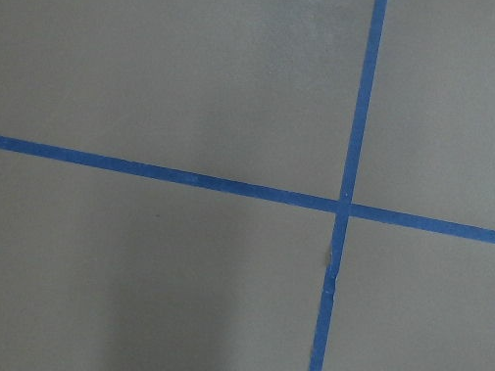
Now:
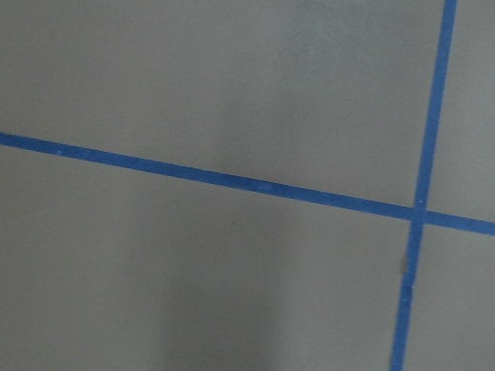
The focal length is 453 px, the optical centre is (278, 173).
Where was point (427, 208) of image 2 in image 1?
[353, 200]
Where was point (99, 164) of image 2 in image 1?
[19, 152]
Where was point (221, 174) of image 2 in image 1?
[146, 164]
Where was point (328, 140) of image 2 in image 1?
[257, 132]
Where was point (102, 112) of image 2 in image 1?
[24, 98]
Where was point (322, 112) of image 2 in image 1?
[251, 103]
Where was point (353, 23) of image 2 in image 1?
[284, 15]
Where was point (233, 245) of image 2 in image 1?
[158, 236]
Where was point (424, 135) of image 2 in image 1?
[352, 129]
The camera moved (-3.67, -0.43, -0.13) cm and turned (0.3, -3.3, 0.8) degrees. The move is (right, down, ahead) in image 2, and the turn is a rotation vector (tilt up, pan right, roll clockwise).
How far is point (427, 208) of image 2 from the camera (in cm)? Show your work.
In image 1: (353, 200)
Lens distortion: small
Without the rotation = (353, 200) rotated by (-0.3, 3.3, -0.8) degrees = (381, 201)
Parallax in x = 381 - 427 = -46 px
Pixels from centre = 381 - 278 = 103 px
Depth = (focal length * move right - pixels from centre * move ahead) / parallax = (453 * (-3.67) - 103 * (-0.13)) / (-46) = (-1662.51 - (-13.39)) / (-46) = -1649.12 / (-46) = 35.9 cm
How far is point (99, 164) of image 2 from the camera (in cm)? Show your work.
In image 1: (19, 152)
Lens distortion: small
Without the rotation = (19, 152) rotated by (-0.3, 3.3, -0.8) degrees = (52, 158)
Parallax in x = 52 - 99 = -47 px
Pixels from centre = 52 - 278 = -226 px
Depth = (focal length * move right - pixels from centre * move ahead) / parallax = (453 * (-3.67) - (-226) * (-0.13)) / (-47) = (-1662.51 - 29.38) / (-47) = -1691.89 / (-47) = 36.0 cm
